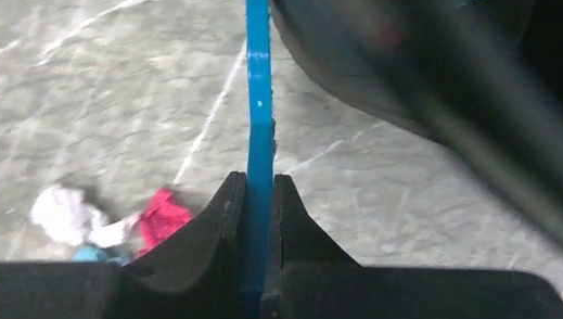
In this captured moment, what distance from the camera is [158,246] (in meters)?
0.090

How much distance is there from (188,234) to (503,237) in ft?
0.977

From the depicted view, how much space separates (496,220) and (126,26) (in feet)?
0.926

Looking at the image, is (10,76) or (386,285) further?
(10,76)

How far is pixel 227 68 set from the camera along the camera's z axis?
30.3cm

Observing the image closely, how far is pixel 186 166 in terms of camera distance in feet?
1.016

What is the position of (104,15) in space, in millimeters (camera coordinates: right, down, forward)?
(-113, -91, 293)

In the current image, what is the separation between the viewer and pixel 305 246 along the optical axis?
3.55 inches

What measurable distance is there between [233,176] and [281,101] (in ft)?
0.563

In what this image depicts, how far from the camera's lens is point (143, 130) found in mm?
304

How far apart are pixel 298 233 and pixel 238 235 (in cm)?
1.2

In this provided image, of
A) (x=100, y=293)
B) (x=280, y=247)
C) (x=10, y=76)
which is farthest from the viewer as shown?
(x=10, y=76)

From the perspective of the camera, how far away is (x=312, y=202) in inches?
12.58

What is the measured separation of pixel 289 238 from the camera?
0.094 metres

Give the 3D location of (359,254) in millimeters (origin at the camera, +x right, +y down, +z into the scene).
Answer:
(53, 64, 327)

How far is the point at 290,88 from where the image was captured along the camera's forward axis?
30.8cm
